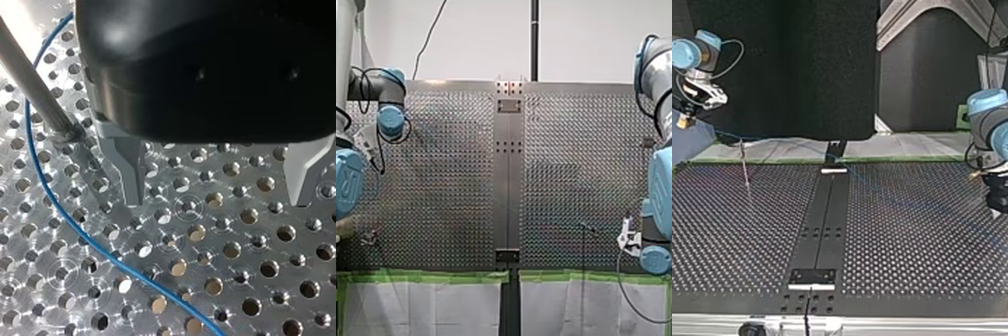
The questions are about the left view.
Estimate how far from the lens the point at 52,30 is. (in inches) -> around 11.5 in
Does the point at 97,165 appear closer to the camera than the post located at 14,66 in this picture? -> no
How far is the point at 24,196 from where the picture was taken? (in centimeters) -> around 24.1 cm
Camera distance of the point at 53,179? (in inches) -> around 9.6 in
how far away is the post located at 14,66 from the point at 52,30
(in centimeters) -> around 11.2 cm
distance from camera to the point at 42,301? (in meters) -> around 0.214 m
